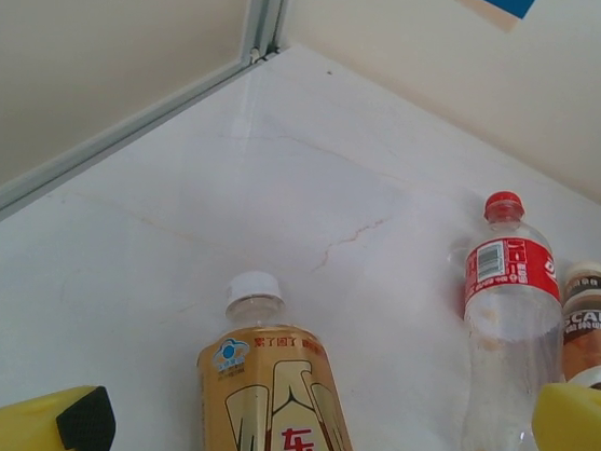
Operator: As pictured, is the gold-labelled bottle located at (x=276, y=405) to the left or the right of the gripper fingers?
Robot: left
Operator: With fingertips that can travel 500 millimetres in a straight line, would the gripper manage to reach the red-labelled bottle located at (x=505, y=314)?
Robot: yes
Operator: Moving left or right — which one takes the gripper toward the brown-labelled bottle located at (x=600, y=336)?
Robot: right
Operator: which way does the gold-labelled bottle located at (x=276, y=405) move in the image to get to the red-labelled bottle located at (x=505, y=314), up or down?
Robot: up
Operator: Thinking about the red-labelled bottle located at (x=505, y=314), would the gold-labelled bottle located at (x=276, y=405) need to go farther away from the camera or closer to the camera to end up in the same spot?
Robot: farther
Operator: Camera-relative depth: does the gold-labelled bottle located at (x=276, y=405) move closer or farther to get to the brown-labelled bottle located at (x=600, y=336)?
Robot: farther
